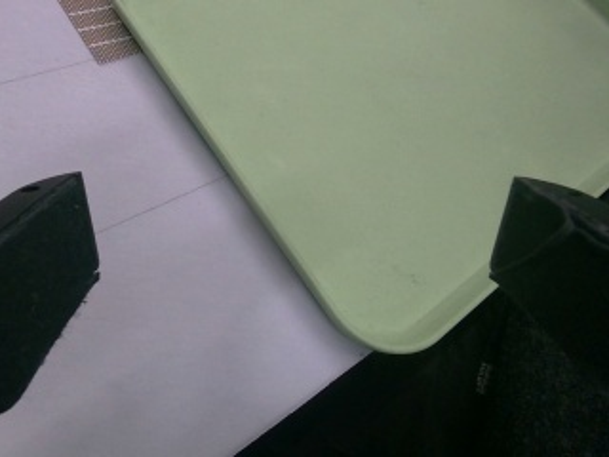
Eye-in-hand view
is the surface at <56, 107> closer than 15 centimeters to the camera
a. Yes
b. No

b.

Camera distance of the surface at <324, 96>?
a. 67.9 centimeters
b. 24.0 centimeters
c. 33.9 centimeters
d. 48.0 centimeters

b.

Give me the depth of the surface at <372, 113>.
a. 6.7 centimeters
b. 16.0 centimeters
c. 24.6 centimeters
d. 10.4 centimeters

c.

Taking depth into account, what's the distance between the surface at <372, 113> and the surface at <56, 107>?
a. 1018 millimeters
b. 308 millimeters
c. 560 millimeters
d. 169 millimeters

d.

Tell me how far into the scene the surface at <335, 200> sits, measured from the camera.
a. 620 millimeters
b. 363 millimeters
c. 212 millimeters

c.

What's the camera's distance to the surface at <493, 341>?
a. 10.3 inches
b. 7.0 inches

a.

